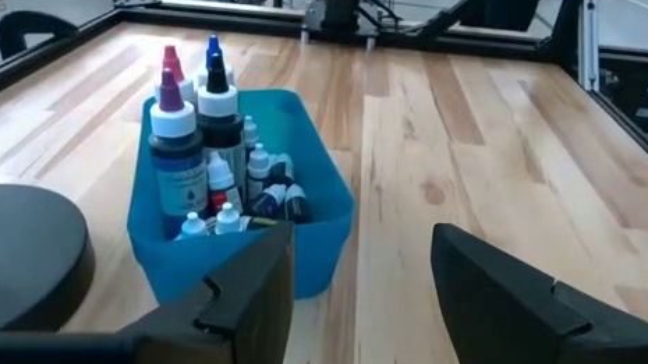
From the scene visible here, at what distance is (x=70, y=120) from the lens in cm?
46.5

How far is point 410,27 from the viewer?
2.461ft

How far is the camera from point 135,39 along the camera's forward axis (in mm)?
690

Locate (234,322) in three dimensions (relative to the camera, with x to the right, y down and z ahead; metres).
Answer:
(-0.012, 0.019, 0.061)

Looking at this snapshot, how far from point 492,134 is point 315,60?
0.956 feet

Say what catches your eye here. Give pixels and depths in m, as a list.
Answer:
- food coloring [209,149]: 0.307 m
- box [312,241]: 0.256 m

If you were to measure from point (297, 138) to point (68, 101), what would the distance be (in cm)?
29.3

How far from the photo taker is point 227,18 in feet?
2.497

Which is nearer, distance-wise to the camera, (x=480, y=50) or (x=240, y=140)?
(x=240, y=140)

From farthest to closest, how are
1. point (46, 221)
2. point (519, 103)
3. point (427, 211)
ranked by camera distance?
point (519, 103) > point (427, 211) > point (46, 221)

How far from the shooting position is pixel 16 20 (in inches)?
23.48

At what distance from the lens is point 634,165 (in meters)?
0.467

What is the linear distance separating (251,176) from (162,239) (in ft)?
0.249

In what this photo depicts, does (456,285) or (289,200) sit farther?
(289,200)

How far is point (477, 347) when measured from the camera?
8.4 cm

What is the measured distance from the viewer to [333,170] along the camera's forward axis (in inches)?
11.70

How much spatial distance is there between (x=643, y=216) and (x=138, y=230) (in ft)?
1.339

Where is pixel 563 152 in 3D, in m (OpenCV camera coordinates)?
(0.259, -0.032, 0.480)
